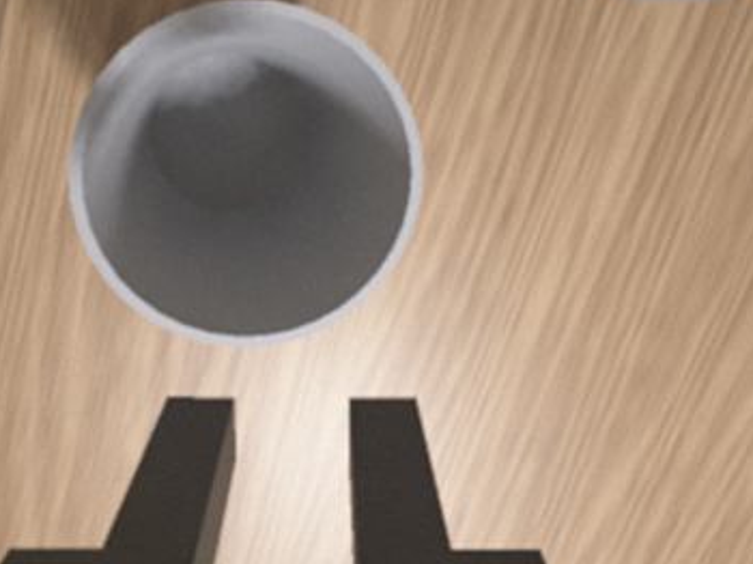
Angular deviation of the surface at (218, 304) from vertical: 9°
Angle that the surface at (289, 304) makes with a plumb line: 9°
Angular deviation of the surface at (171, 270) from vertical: 9°
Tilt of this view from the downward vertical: 24°
